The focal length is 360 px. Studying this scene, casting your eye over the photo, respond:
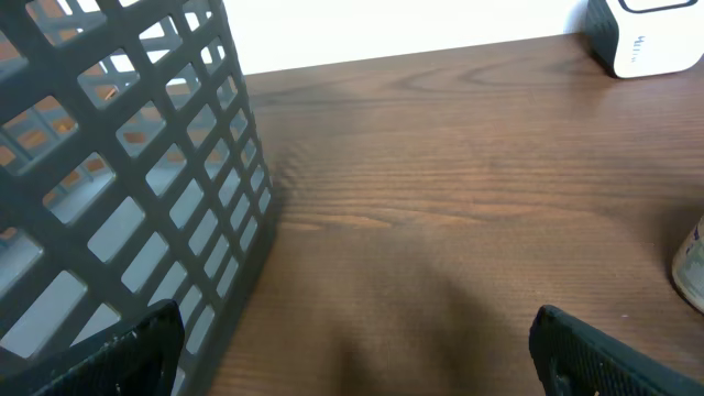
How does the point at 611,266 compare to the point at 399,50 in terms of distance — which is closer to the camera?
the point at 611,266

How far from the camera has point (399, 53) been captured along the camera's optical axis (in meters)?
0.554

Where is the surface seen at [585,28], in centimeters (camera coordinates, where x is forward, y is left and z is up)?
(47.9, -31.4, 23.1)

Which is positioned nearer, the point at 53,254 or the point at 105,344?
the point at 105,344

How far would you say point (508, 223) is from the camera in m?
0.286

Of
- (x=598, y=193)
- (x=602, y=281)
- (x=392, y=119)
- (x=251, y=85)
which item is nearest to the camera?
(x=602, y=281)

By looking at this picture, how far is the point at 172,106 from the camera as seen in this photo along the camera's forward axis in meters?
0.166

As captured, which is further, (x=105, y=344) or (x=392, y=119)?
(x=392, y=119)

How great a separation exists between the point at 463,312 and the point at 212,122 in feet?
0.655

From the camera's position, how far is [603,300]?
0.230 meters

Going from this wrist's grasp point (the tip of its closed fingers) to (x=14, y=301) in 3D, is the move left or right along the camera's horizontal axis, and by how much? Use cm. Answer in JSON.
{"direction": "left", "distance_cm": 10.0}

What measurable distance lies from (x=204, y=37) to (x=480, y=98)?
1.086 ft

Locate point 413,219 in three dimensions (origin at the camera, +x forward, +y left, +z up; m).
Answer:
(0.307, -0.050, -0.018)

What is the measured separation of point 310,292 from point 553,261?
18.0 cm

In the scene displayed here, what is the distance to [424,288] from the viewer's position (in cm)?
25.8

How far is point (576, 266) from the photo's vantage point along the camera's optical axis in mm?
250

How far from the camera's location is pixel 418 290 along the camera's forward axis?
258 mm

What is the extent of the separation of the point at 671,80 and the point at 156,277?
522 millimetres

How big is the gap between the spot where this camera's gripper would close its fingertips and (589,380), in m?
0.054

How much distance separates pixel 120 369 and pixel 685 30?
0.535 metres

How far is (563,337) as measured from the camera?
0.080 meters

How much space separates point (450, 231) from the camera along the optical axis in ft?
0.956

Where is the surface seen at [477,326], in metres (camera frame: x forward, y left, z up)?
(0.232, -0.080, -0.083)

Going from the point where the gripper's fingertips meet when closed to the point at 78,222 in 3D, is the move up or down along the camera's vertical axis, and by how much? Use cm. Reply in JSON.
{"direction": "up", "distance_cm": 2.5}

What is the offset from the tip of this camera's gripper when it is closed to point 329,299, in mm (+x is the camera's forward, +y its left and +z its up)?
(169, 18, -41)

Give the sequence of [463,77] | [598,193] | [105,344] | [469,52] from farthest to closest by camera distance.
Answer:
[469,52], [463,77], [598,193], [105,344]

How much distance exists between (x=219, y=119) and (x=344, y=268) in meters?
0.145
